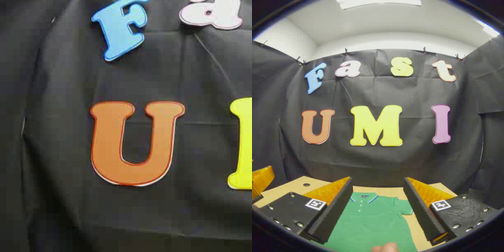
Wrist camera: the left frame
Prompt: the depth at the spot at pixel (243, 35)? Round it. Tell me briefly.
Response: The spot at pixel (243, 35) appears at a camera distance of 0.81 m.

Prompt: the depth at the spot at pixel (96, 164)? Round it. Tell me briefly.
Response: The spot at pixel (96, 164) appears at a camera distance of 0.83 m.

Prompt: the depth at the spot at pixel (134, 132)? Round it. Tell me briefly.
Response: The spot at pixel (134, 132) appears at a camera distance of 0.84 m.

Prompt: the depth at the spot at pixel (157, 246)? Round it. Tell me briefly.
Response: The spot at pixel (157, 246) appears at a camera distance of 0.69 m.

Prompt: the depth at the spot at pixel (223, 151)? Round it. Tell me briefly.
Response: The spot at pixel (223, 151) appears at a camera distance of 0.70 m.

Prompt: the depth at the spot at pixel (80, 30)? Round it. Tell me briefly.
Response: The spot at pixel (80, 30) appears at a camera distance of 1.09 m.

